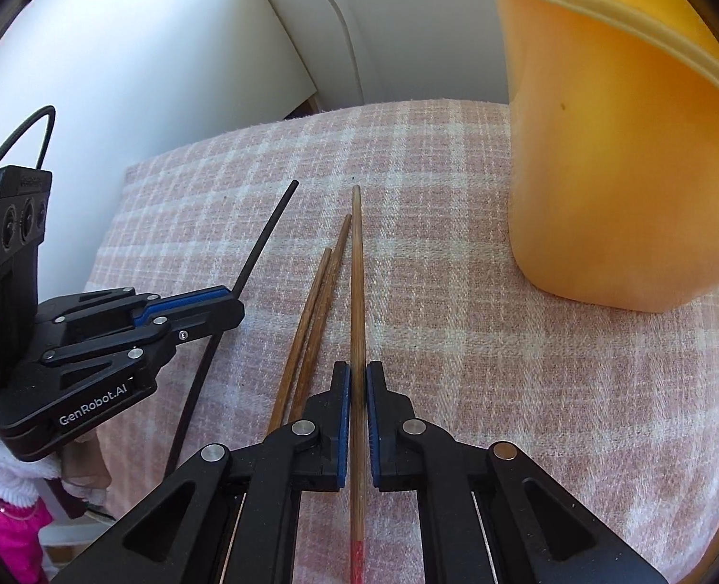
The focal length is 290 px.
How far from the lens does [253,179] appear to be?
0.656 feet

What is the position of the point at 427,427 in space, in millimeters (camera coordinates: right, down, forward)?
(19, 38, 75)

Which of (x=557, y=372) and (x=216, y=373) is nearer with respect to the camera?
(x=557, y=372)

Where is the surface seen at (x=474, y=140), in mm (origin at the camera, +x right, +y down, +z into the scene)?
(73, -97, 160)

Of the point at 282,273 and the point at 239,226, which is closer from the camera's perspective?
the point at 282,273

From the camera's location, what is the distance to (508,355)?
11.7 cm

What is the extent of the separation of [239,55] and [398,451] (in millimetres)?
494

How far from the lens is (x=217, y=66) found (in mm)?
289

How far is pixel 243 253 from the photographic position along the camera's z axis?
17.8 cm

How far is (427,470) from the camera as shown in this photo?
0.059 meters

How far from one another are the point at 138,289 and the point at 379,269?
0.214 m

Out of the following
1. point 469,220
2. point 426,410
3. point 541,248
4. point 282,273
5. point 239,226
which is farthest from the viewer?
point 239,226

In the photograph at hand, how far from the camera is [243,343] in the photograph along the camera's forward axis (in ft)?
0.515

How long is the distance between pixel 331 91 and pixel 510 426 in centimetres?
51.6

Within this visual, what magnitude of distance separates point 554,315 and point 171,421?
0.773 ft

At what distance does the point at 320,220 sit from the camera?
0.169m

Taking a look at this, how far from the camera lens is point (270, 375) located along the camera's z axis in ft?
0.479

